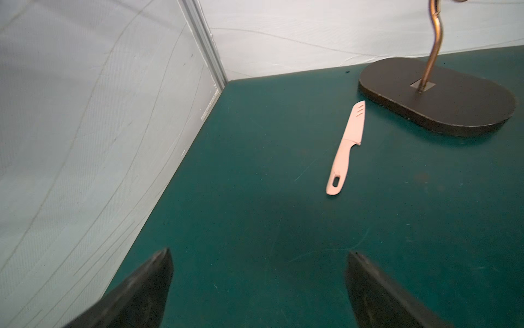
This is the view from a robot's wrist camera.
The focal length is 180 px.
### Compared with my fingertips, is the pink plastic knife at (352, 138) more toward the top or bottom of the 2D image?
The pink plastic knife at (352, 138) is nearer the top of the 2D image than the fingertips.

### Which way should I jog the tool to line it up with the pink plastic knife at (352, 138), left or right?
I'm going with right.

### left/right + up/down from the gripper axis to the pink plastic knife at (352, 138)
Shift 0.154 metres right and 0.020 metres down.

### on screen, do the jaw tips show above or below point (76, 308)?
In the 2D image, the jaw tips are above point (76, 308).

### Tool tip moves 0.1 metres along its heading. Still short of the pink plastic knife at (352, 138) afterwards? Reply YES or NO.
YES

